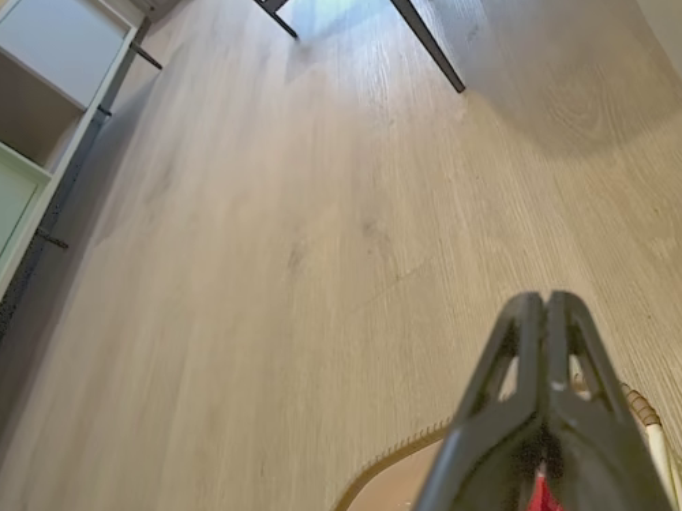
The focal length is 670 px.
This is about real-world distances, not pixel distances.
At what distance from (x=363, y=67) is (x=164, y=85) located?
1.44 metres

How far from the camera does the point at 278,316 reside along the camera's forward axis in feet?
3.68

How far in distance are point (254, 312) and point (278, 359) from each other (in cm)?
15.7

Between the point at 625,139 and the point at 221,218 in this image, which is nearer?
the point at 625,139

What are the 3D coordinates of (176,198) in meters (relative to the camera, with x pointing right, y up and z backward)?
(-0.387, 0.148, -1.832)

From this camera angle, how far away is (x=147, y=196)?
2.00 metres

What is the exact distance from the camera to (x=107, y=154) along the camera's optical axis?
2687 millimetres

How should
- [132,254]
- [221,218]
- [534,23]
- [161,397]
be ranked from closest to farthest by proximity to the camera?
[534,23], [161,397], [221,218], [132,254]

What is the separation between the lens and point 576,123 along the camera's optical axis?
2.657 ft

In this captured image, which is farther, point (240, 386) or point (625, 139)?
point (240, 386)

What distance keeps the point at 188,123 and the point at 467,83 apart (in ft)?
4.04

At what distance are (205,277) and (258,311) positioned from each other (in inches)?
10.83

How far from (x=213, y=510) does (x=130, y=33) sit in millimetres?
2151

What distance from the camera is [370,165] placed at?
3.825 ft

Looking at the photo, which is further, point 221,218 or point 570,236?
point 221,218

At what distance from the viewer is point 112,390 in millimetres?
1445

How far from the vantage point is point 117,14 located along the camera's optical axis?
272.3 cm

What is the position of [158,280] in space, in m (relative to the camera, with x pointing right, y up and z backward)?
(-0.366, -0.045, -1.591)

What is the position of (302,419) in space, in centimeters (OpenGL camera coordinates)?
(-4.3, -20.7, -92.8)

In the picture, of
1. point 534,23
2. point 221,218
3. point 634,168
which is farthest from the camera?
point 221,218

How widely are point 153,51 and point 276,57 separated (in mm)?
1505

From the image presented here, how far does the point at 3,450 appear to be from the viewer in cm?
170.4

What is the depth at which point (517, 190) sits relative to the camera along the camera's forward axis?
83.4 cm
